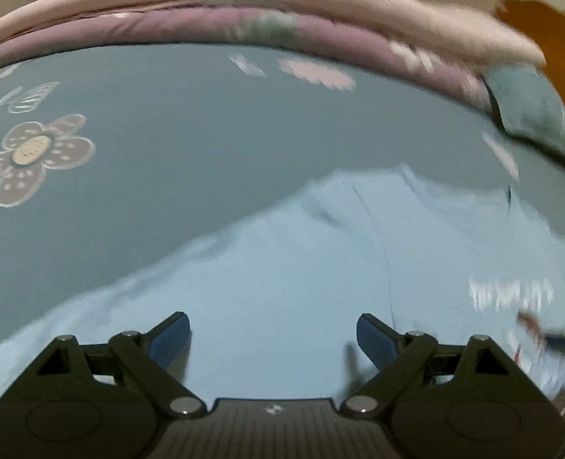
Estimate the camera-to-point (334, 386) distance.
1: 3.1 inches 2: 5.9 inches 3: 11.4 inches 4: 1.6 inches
2
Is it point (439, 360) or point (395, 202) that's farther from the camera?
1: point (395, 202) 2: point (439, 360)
1
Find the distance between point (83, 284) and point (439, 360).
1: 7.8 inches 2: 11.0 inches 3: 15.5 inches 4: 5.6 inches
1
